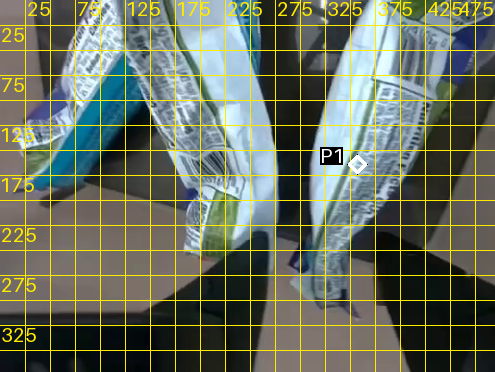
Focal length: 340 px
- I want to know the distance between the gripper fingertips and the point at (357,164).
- The distance from the fingertips to the point at (357,164) is 2.9 cm.
